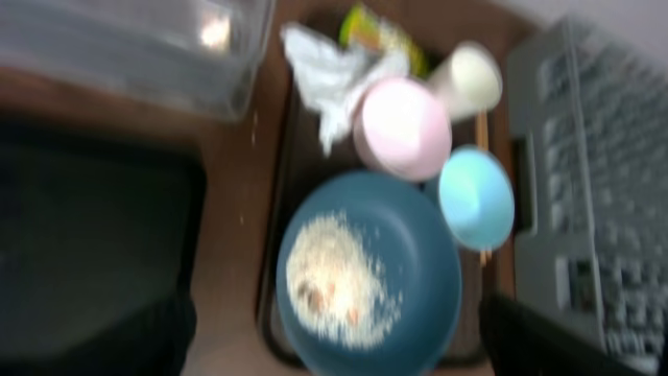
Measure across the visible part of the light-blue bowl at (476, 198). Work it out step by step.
Real size ≈ 12.3 cm
Edges: (476, 148), (476, 250)
Apparent size = 250 - 148 = 102 px
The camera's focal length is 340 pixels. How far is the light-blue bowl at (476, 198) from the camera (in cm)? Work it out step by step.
Depth = focal length · real size / apparent size = 340 · 12.3 / 102 = 41.0 cm
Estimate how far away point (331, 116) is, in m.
0.368
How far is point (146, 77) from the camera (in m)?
0.311
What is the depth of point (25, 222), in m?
0.262
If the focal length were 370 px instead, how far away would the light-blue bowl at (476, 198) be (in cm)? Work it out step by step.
Depth = focal length · real size / apparent size = 370 · 12.3 / 102 = 44.6 cm
